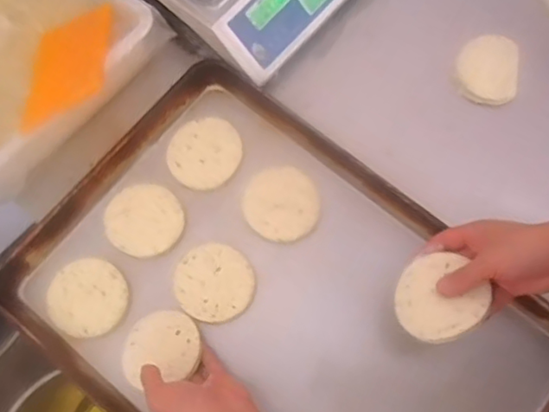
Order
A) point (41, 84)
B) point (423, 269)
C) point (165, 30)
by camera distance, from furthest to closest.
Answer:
point (165, 30), point (41, 84), point (423, 269)

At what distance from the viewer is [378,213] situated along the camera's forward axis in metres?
0.76

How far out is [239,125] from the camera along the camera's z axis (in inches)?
30.91

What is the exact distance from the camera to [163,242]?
2.457 feet

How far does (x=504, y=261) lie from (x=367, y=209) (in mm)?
226

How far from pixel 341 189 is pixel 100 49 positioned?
339mm

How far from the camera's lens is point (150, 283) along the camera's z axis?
0.75 m

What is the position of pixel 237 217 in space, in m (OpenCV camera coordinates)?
(-0.046, 0.015, 0.762)

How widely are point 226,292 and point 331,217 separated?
0.16m

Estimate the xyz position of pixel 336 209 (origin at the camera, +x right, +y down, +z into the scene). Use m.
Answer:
(0.078, 0.004, 0.758)

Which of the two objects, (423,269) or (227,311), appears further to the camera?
(227,311)

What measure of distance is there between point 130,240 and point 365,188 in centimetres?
29.6

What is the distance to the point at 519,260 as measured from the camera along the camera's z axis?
556mm

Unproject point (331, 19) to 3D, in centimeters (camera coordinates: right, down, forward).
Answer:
(7.9, -25.8, 83.8)

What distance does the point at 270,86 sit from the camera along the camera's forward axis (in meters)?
0.81

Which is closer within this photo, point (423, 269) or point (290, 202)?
point (423, 269)

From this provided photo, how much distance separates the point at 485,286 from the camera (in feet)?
1.91

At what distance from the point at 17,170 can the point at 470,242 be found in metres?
0.56

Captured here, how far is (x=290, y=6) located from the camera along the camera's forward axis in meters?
0.79

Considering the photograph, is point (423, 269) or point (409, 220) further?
point (409, 220)

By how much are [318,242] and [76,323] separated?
1.000 ft

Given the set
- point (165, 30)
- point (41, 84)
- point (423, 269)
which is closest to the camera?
point (423, 269)

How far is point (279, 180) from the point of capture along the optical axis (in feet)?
2.50
